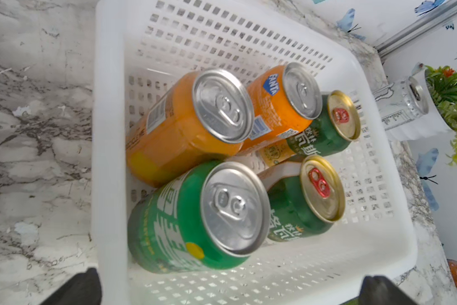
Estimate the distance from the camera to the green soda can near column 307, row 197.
approx. 21.8cm
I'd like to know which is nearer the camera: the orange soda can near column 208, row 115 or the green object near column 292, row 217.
the orange soda can
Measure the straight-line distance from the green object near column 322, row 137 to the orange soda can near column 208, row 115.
approx. 15.1cm
